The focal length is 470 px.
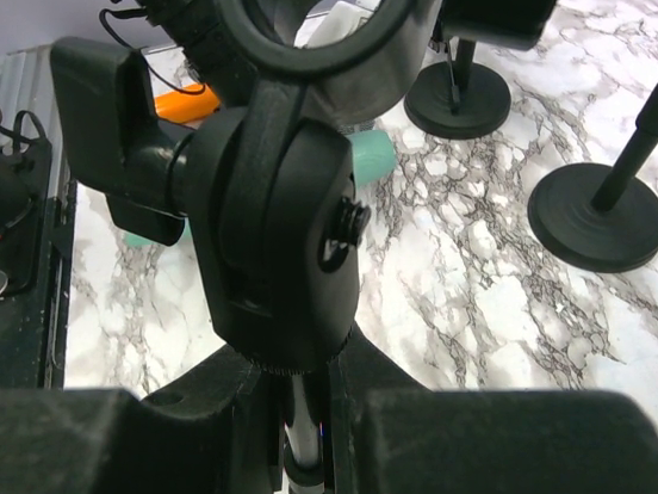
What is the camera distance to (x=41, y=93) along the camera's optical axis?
0.57 metres

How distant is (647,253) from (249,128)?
0.41 m

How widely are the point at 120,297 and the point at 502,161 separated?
37.7cm

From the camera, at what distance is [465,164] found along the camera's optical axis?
458 mm

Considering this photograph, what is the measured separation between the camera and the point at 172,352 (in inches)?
14.83

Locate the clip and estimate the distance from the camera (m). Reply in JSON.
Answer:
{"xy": [287, 186], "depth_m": 0.062}

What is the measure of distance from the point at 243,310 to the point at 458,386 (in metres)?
0.31

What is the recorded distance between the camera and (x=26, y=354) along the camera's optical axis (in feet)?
1.27

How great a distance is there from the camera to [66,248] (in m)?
0.45

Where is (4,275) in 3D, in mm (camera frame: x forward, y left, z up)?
(425, 301, -26)

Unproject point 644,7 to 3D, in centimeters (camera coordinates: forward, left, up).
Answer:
(57.1, -38.7, 29.3)

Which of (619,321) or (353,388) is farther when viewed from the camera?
(619,321)

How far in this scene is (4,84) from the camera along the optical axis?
0.59 meters

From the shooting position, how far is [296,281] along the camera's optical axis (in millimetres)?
67

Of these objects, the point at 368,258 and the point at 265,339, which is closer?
the point at 265,339

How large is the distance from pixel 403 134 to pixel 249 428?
1.473ft

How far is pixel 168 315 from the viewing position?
15.55 inches

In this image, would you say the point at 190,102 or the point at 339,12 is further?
the point at 190,102
